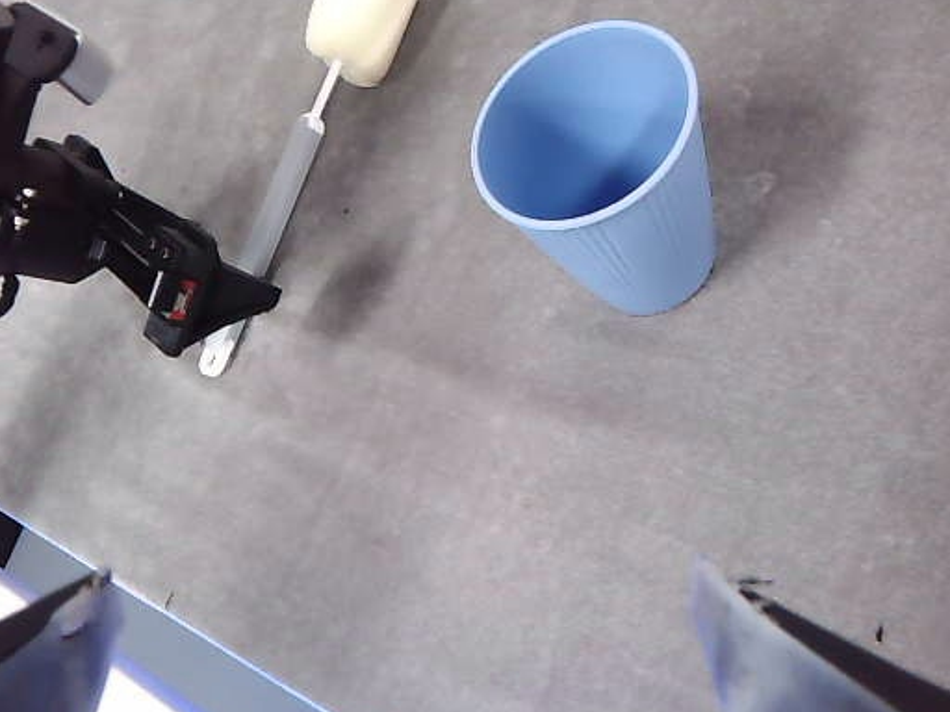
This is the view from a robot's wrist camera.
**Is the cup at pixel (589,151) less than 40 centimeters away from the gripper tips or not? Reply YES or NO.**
YES.

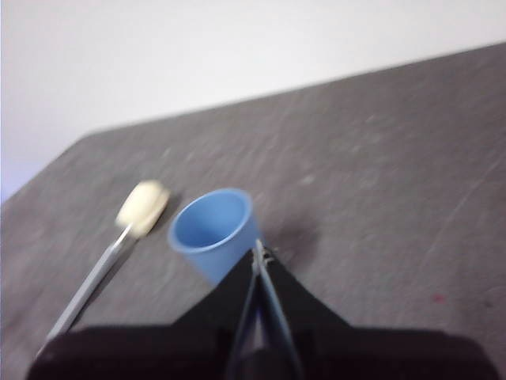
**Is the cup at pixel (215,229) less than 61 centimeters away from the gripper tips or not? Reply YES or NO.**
YES.

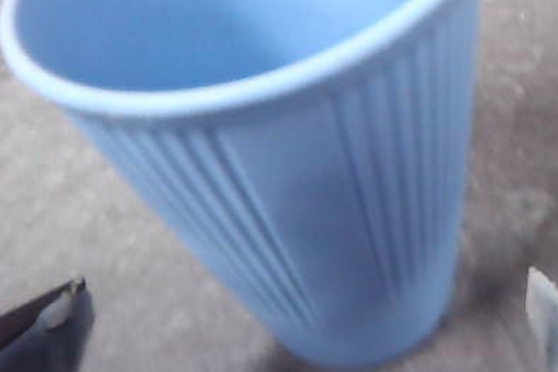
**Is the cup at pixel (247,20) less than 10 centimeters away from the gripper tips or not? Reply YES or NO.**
YES.

